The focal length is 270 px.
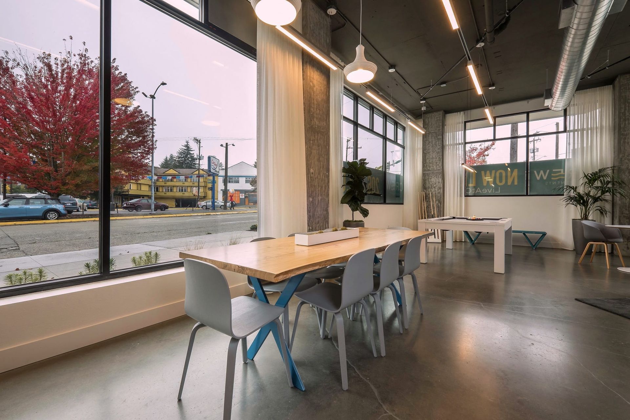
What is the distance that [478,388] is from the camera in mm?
1647

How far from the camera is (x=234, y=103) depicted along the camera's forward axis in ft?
12.0

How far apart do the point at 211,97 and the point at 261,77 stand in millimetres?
696

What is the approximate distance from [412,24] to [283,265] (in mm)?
4612

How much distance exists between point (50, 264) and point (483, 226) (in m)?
5.70

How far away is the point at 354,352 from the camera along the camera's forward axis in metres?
2.07

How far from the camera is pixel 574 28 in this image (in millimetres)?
3191

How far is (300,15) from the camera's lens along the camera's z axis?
12.5 feet

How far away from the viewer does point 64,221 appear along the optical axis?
229 cm

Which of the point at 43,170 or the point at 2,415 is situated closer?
the point at 2,415

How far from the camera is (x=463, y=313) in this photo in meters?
2.79

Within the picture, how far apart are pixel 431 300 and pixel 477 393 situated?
164 cm

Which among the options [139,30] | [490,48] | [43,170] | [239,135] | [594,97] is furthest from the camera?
[594,97]

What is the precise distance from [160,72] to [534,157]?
8.78 metres

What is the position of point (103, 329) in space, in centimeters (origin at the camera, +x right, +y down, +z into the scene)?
(-175, 99, 223)

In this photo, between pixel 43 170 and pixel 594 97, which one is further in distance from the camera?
pixel 594 97

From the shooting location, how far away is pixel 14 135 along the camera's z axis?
2.03 metres

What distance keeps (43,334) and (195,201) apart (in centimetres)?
187

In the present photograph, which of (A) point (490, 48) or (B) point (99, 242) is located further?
(A) point (490, 48)

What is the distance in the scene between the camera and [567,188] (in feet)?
21.6

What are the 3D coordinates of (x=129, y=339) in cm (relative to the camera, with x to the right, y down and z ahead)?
(-155, 108, 226)

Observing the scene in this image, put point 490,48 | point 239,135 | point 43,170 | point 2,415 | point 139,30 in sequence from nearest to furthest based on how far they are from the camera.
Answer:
point 2,415, point 43,170, point 139,30, point 239,135, point 490,48

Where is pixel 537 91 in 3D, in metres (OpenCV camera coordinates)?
(5.57, -2.96, 6.75)
